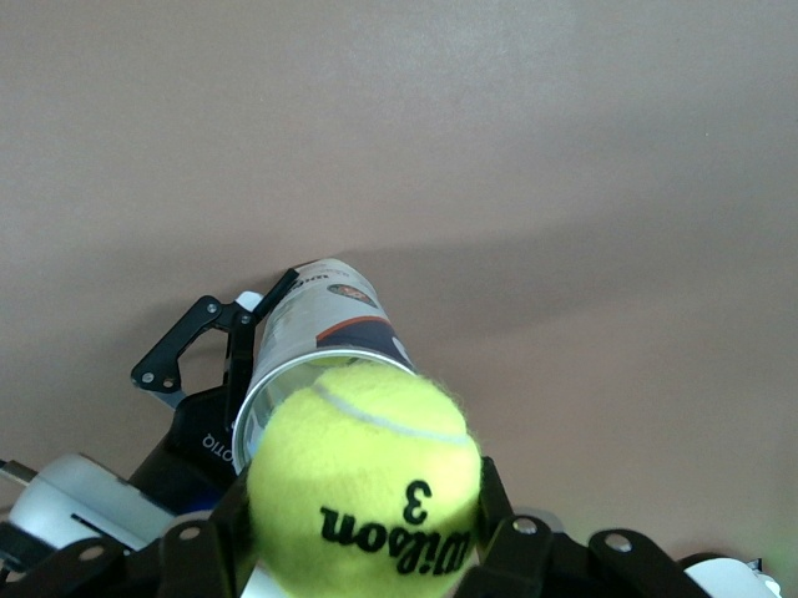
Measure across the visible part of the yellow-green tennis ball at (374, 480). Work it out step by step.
Real size ~ 6.0 cm
Edge pixels: (247, 480), (479, 480)
Size in the image = 479 - 247 = 232 px
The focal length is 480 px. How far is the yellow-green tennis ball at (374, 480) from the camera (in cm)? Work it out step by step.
Distance = focal length * real size / size in the image = 480 * 6.0 / 232 = 12.4 cm
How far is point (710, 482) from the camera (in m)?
0.499
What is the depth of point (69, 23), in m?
0.291
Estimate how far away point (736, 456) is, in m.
0.496
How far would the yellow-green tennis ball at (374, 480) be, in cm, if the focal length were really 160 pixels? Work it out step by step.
Distance = focal length * real size / size in the image = 160 * 6.0 / 232 = 4.1 cm
